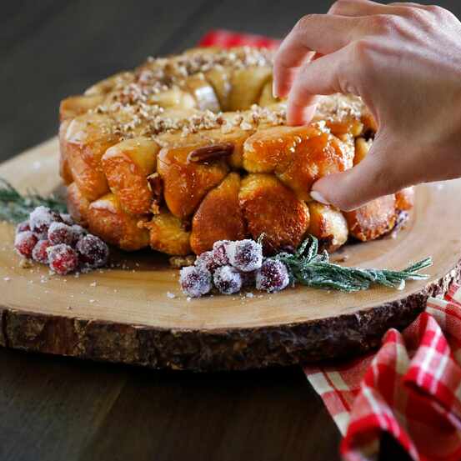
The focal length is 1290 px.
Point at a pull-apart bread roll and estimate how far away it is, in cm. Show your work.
Location: (211, 157)
Edge pixels: (61, 140), (411, 190)
Size in pixels = √((411 − 61)² + (190 − 140)²) = 354 px
Real size ≈ 22.1 cm
Distance = focal length × real size / size in pixels = 1290 × 22.1 / 354 = 80.5 cm
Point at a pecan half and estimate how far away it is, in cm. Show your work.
Location: (210, 152)
Edge pixels: (187, 157), (233, 147)
Size in pixels = √((233 − 187)² + (157 − 147)²) = 47 px
Real size ≈ 2.8 cm
Distance = focal length × real size / size in pixels = 1290 × 2.8 / 47 = 76.9 cm
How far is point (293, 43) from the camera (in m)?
0.793
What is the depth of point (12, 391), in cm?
74.1
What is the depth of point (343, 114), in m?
0.823
